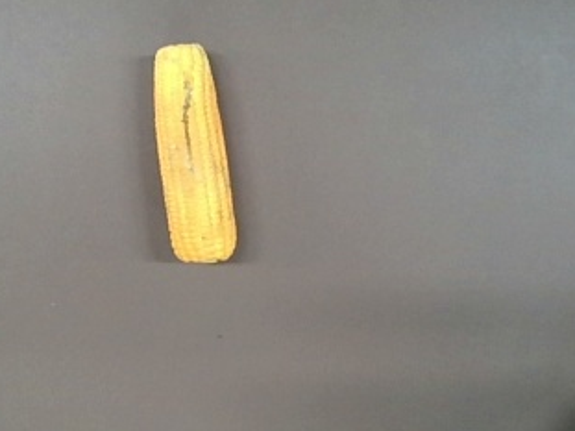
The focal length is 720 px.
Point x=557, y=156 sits 57.9 cm from the camera.
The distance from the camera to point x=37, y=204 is 52.9 cm.
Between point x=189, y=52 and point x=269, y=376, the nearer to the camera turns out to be point x=189, y=52.
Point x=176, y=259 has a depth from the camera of 54.8 cm.
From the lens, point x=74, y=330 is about 54.3 cm away.
